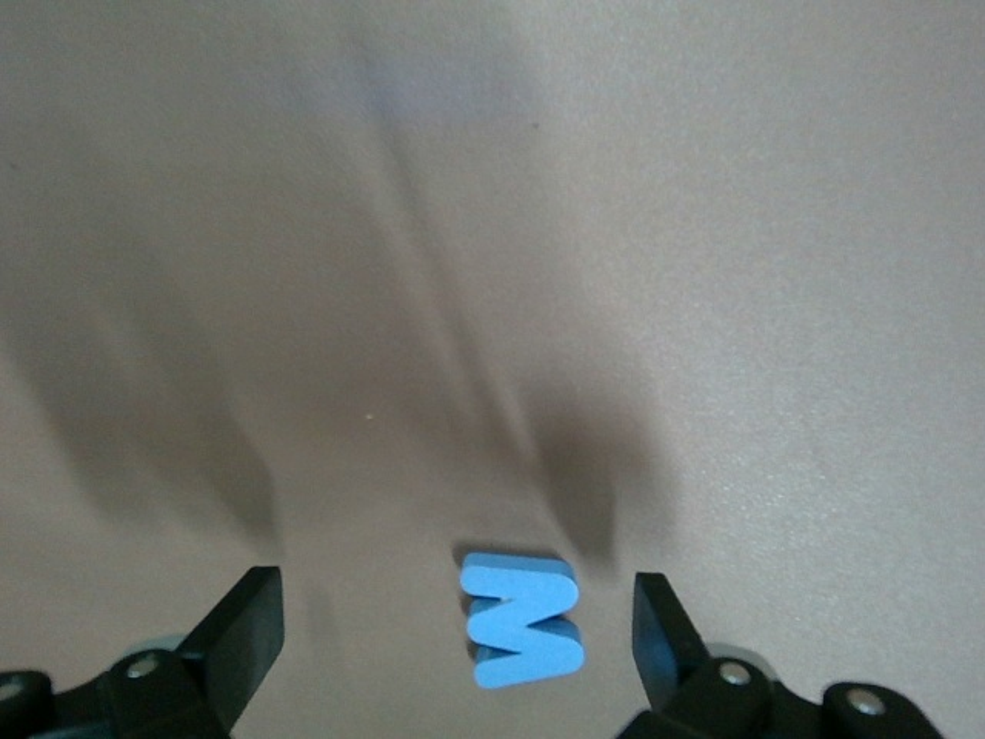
the blue letter horizontal side vs hand = right
the blue letter observed depth = 6 inches
Tool tip up/down in camera frame to the blue letter = down
